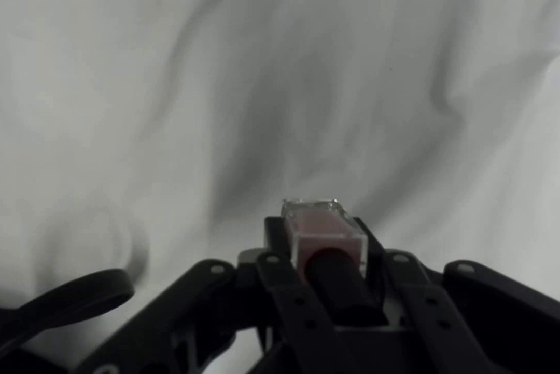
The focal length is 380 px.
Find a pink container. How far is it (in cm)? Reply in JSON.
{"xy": [323, 228], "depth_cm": 14.6}
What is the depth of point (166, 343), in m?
0.089
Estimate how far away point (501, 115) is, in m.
0.229
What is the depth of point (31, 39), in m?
0.205
